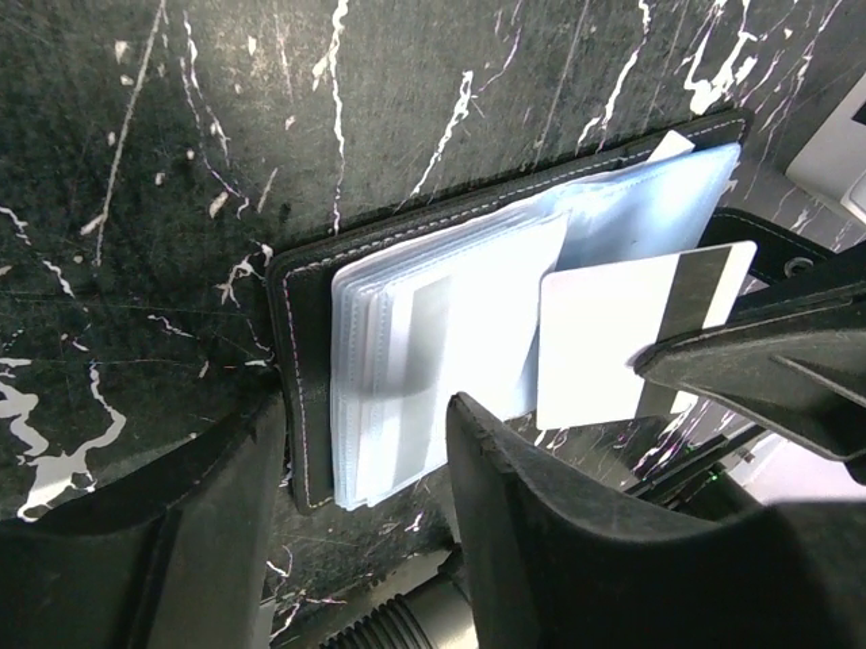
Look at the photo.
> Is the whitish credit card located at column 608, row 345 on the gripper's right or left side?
Should be right.
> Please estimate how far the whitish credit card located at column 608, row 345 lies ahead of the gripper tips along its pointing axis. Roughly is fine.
Estimated 3 cm.
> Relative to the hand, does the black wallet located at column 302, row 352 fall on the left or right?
Left!
